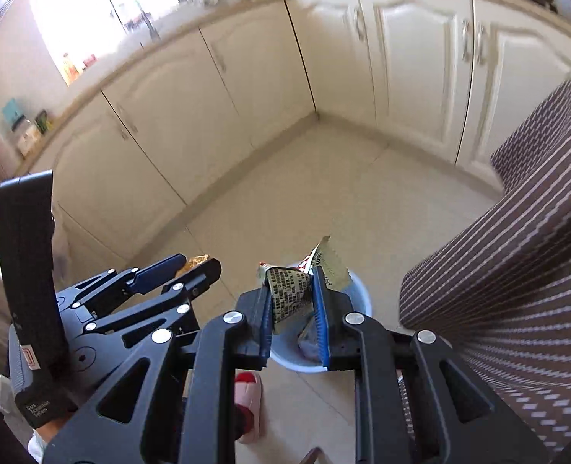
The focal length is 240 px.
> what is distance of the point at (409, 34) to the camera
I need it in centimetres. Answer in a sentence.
The distance between the lens and the point at (409, 34) is 47.6 cm.
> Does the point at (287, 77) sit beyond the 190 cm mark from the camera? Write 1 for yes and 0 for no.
0
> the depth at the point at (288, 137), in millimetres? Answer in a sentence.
In this image, the depth of the point at (288, 137) is roughly 1208 mm.
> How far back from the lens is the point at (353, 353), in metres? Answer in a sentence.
The distance between the lens and the point at (353, 353) is 0.066 m.
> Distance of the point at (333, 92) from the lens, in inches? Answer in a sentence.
The point at (333, 92) sits 39.1 in from the camera.
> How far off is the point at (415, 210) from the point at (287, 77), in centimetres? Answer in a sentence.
Measured point to point, the point at (287, 77) and the point at (415, 210) are 84.8 cm apart.
